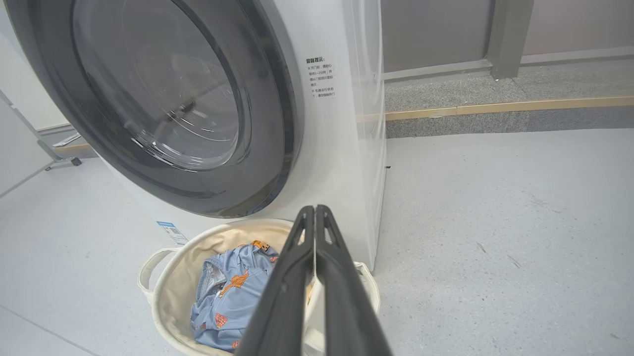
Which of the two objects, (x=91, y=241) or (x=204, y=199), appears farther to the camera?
(x=91, y=241)

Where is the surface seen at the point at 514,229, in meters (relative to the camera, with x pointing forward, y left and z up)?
(0.578, -0.481, -0.126)

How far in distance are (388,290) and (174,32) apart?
60.6 cm

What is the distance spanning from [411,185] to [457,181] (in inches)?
5.37

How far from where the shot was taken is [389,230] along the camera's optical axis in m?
0.655

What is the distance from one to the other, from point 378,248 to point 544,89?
2.807 ft

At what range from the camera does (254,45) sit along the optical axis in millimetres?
262

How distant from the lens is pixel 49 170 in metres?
1.738

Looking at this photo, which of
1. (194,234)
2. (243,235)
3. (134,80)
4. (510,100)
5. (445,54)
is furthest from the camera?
(445,54)

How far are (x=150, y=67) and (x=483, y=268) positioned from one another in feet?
2.461

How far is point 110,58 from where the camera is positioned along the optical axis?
1.300ft

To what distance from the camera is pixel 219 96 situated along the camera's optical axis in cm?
38.4

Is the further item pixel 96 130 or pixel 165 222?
pixel 165 222

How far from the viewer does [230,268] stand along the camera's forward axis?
0.473 m

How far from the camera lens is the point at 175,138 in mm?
471

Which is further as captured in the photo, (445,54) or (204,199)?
(445,54)

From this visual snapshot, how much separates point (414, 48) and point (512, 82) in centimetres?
41.1

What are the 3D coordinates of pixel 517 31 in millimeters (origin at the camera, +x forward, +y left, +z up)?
(866, -747, 544)

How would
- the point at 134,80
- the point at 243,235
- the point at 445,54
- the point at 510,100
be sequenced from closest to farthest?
the point at 134,80 < the point at 243,235 < the point at 510,100 < the point at 445,54

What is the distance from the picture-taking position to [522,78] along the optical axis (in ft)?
3.086

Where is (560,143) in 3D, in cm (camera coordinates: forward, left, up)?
(77.3, -80.8, 11.5)

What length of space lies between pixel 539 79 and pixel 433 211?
2.451 ft

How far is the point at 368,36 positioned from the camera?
397mm
